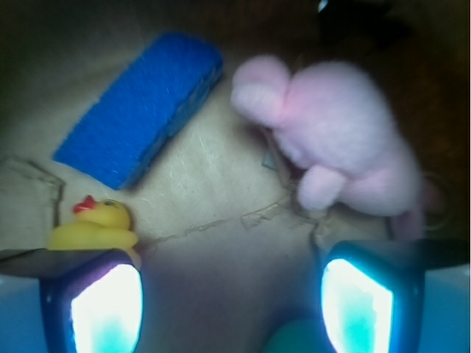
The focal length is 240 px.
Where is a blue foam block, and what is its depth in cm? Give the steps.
Pixel: (139, 107)
Opposite edges: (89, 175), (201, 40)
Apparent span = sqrt((201 - 89)**2 + (175 - 40)**2) = 175 px
Actual span ~ 6.9 cm
Distance from the camera = focal length * actual span / apparent span = 240 * 6.9 / 175 = 9.5 cm
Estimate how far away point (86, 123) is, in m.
0.09
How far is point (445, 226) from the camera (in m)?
0.10
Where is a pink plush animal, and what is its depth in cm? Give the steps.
Pixel: (338, 140)
Opposite edges: (303, 169), (390, 110)
Apparent span = sqrt((390 - 303)**2 + (169 - 110)**2) = 105 px
Actual span ~ 3.4 cm
Distance from the camera = focal length * actual span / apparent span = 240 * 3.4 / 105 = 7.8 cm
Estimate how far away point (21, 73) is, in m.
0.10
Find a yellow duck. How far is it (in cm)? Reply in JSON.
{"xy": [96, 226], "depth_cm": 8.3}
